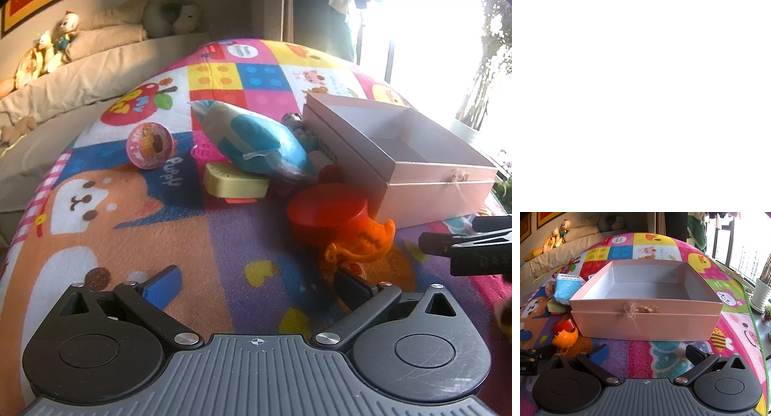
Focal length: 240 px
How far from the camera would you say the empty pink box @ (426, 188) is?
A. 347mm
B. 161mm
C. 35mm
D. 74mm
B
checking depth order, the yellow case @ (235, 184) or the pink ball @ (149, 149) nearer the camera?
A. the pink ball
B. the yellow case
B
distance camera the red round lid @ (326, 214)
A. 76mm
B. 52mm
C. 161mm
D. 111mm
C
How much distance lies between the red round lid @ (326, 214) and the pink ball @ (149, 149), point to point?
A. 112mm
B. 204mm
B
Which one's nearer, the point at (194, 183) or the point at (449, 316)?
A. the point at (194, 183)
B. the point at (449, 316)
B
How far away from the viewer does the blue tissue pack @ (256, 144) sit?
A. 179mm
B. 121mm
A
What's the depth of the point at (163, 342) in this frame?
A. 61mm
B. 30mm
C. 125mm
A
